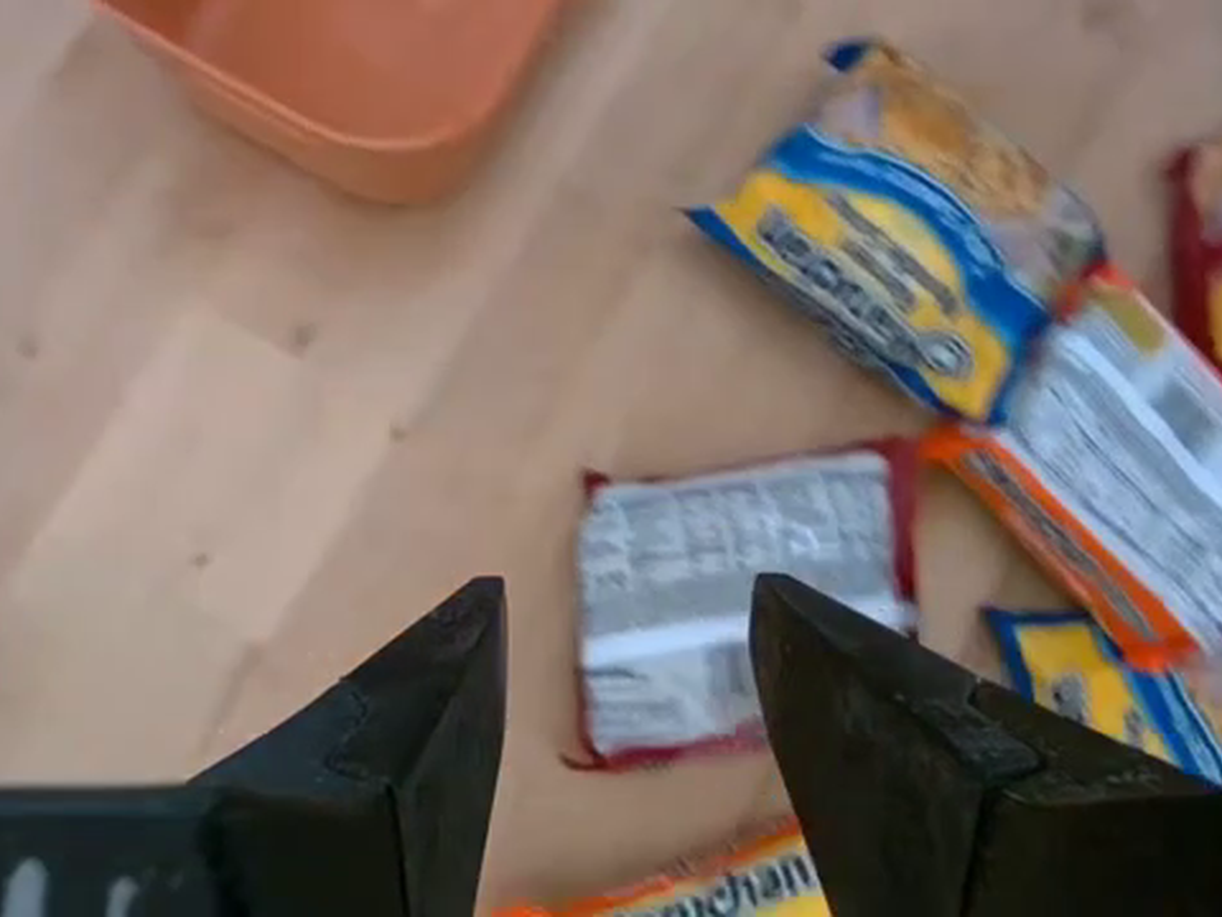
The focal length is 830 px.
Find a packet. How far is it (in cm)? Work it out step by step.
Position in the image: (917, 233)
Endpoints: (792, 130), (1036, 338)
Size in pixels = √((1036 - 792)² + (338 - 130)²) = 321 px
Actual size ≈ 12.0 cm
Distance from the camera = focal length × actual size / size in pixels = 830 × 12.0 / 321 = 31.0 cm
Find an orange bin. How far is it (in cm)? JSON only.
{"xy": [367, 85], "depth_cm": 32.1}
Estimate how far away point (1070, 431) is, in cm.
30.4
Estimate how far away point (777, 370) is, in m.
0.331
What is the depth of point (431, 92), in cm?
32.4
